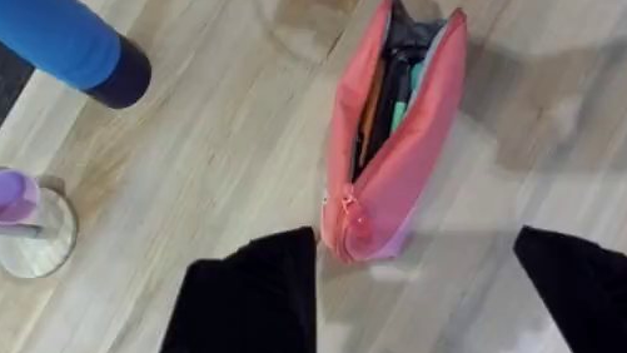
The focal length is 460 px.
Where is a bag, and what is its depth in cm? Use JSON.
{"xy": [371, 200], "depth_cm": 35.5}
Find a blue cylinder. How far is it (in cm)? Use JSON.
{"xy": [20, 8], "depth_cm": 35.5}
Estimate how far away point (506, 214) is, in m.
0.414
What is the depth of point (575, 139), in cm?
41.2
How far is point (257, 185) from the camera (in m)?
0.466
